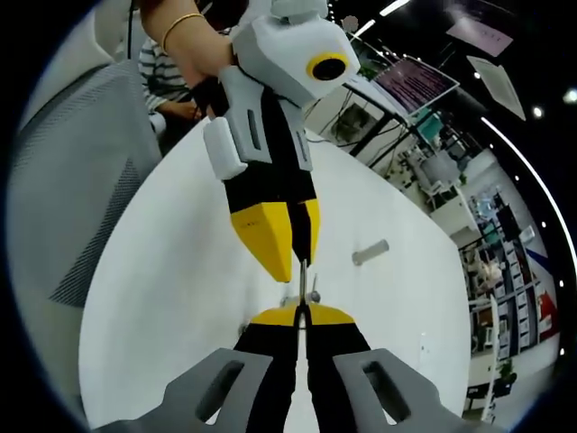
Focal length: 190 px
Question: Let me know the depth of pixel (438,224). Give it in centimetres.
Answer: 266.5 centimetres

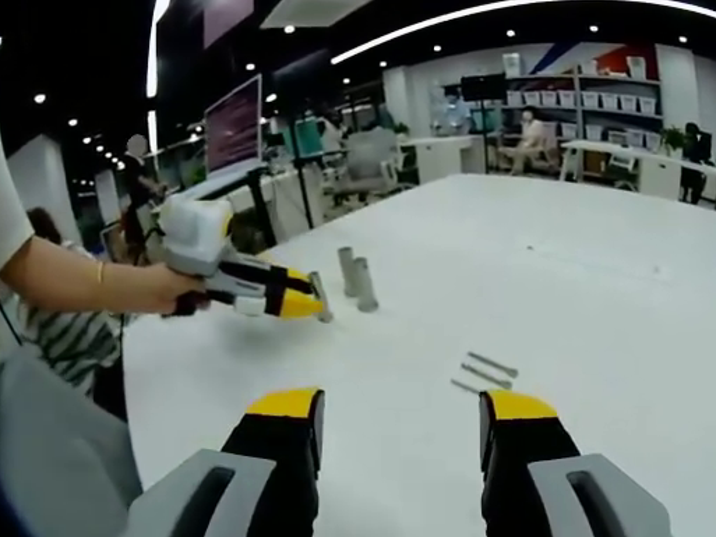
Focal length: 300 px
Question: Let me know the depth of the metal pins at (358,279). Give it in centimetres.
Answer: 34.4 centimetres

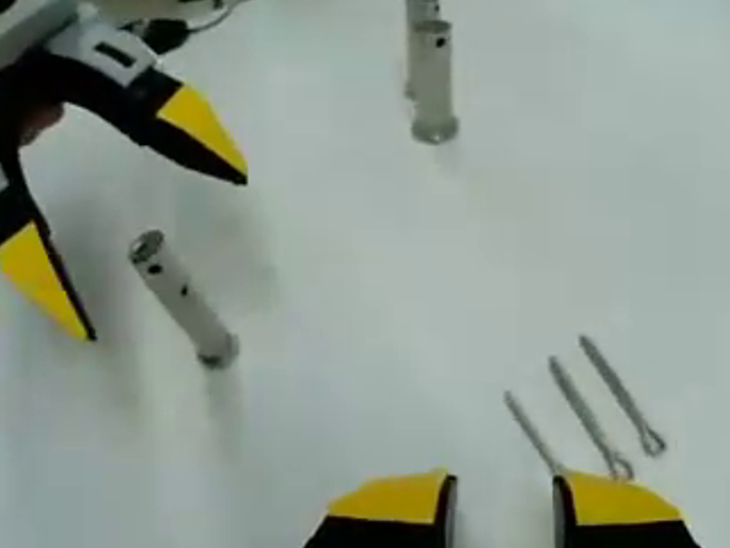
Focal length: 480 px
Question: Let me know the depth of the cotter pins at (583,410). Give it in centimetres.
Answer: 14.8 centimetres

